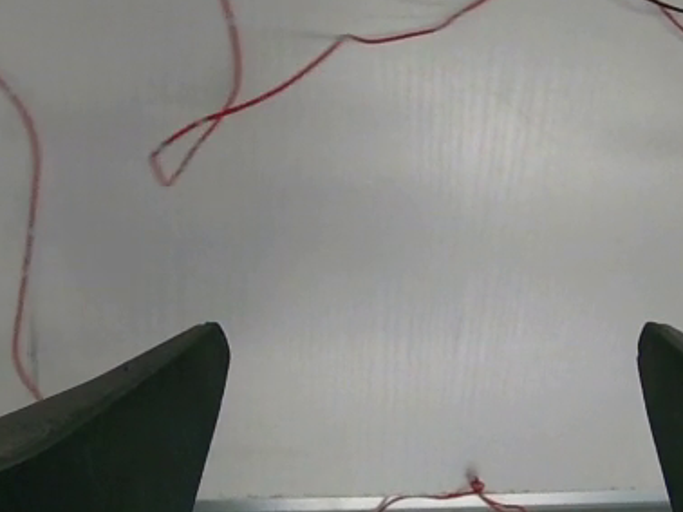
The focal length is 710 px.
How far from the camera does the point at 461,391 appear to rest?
30.9cm

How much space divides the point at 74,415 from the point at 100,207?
19.9cm

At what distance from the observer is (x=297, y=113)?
278 millimetres

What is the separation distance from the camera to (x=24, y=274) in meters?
0.290

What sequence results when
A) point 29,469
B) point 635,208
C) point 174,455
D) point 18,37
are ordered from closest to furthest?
1. point 29,469
2. point 174,455
3. point 18,37
4. point 635,208

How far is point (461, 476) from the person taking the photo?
31.9cm

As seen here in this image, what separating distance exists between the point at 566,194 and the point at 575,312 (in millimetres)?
53

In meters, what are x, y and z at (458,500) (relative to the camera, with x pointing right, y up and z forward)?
(0.052, -0.113, 0.322)

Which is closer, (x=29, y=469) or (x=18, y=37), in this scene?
(x=29, y=469)

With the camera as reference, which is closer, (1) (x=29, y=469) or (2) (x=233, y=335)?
(1) (x=29, y=469)

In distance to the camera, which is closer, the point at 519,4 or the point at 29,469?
the point at 29,469

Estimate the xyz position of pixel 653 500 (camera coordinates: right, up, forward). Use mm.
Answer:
(150, -120, 327)

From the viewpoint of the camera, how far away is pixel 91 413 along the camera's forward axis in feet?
0.325

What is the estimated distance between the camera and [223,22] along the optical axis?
0.270 metres

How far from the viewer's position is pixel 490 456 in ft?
1.042

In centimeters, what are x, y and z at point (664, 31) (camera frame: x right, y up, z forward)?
(13.1, 9.2, 27.6)

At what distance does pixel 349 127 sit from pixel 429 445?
145 millimetres

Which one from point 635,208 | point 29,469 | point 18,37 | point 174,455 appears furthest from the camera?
point 635,208

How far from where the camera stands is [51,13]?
0.267 m

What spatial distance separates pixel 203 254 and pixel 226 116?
0.182ft

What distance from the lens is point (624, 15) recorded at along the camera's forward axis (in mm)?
274

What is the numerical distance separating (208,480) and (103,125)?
0.509 feet
